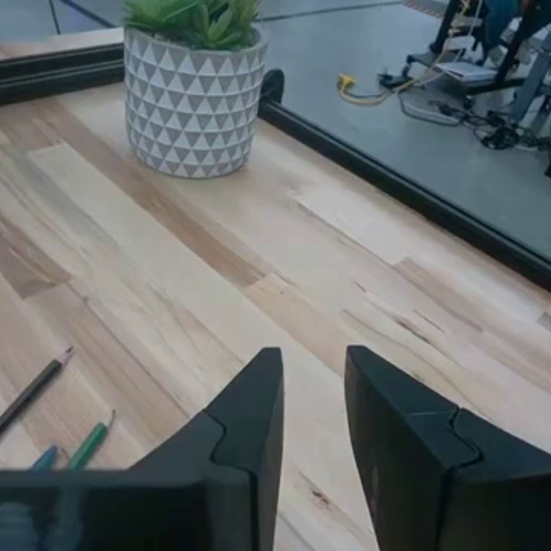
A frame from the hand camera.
range to the green pencil from gripper tips	215 mm
gripper-frame up/down to the potted plant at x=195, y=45	Up by 93 mm
jaw tip to the dark slim stick at x=52, y=369 distance	251 mm
the potted plant forward separation from fingertips along the approach axis	375 mm
the potted plant lateral side vs the fingertips	Left
